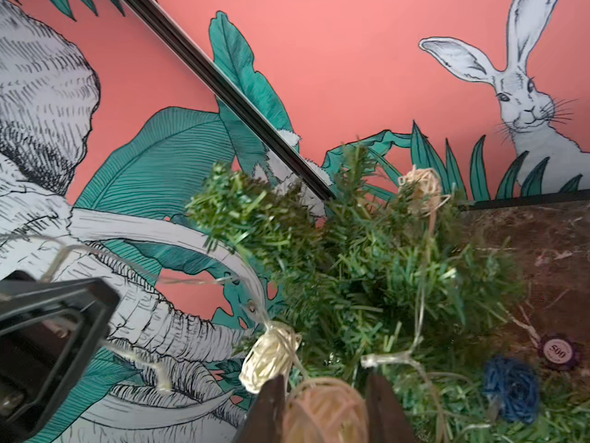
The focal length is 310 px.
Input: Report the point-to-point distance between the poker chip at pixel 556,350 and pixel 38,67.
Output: About 91.4 cm.
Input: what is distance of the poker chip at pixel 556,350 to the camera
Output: Roughly 32.4 cm from the viewpoint.
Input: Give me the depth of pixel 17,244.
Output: I'd say 58.5 cm.
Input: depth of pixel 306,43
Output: Somewhere near 53.8 cm.
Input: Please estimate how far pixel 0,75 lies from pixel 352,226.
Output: They're about 71.2 cm apart.
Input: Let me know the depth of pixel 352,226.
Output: It's 21.4 cm away.
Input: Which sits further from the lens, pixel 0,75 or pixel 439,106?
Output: Pixel 0,75, it's more distant.
